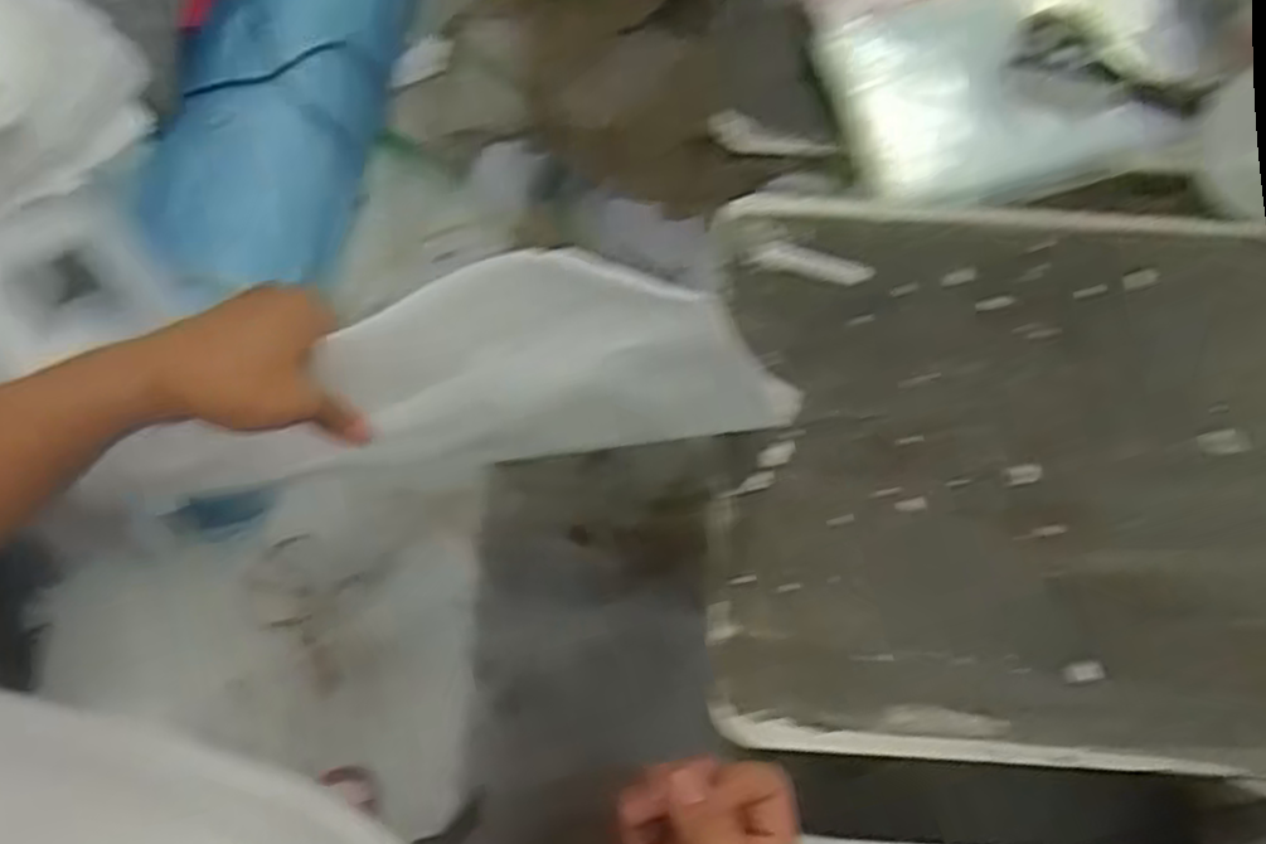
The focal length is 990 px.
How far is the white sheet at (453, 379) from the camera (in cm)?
53.7
